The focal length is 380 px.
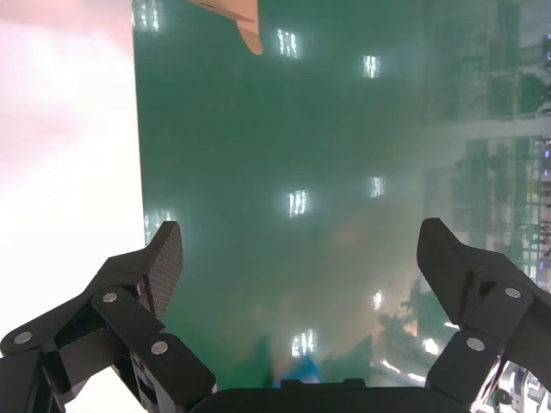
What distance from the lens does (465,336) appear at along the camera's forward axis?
82mm

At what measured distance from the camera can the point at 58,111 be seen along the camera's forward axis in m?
0.32

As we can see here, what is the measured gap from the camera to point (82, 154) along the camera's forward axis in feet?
1.09

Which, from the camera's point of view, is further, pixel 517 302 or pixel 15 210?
pixel 15 210

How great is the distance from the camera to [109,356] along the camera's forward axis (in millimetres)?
104

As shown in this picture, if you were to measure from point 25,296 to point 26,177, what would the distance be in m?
0.10

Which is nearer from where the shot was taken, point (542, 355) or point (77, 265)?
point (542, 355)

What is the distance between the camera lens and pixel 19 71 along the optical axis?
0.29m

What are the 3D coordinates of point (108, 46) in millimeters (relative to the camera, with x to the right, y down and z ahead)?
(-153, -147, 345)

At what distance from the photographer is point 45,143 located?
1.020ft

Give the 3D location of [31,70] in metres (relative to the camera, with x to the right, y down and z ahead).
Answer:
(-0.195, -0.109, 0.301)

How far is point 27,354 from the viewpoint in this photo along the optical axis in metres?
0.08

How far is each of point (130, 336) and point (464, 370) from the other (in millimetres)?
72

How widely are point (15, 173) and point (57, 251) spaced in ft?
0.24

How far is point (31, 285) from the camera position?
1.012ft

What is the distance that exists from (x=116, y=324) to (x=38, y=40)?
0.31m

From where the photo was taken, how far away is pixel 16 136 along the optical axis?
0.30 meters

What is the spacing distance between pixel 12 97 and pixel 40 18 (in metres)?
0.07

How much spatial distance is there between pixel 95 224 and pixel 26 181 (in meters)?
0.07

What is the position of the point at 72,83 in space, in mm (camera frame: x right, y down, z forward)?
(-175, -106, 324)
